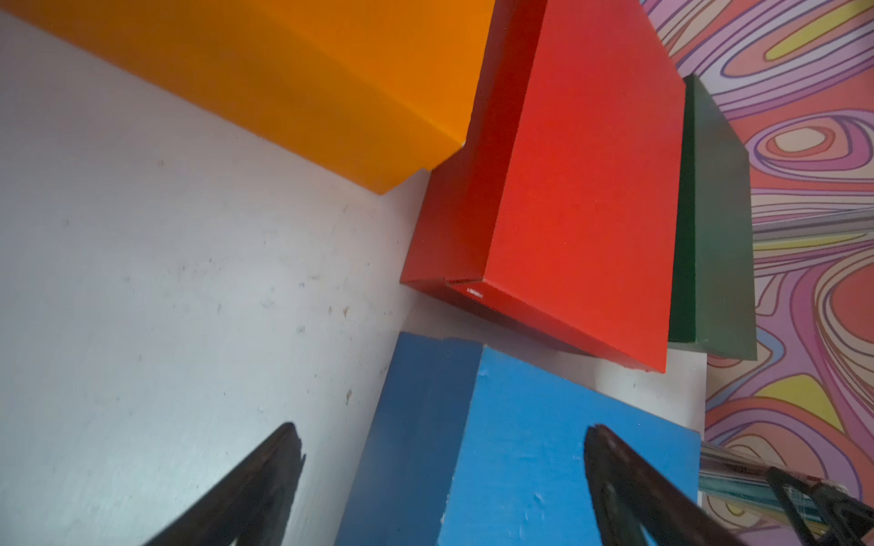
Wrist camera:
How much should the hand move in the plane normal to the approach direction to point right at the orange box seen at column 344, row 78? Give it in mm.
The in-plane displacement from the gripper axis to the orange box seen at column 344, row 78 amounts to 45 millimetres to the left and 98 millimetres up.
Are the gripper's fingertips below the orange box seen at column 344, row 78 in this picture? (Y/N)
Y.
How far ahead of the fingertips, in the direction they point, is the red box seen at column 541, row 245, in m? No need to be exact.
About 0.13 metres, forward only.
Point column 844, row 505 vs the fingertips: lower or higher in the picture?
Point column 844, row 505 is lower in the picture.
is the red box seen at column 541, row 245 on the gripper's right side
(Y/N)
Y.
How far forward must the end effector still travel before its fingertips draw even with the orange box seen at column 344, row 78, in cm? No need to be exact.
11 centimetres ahead.
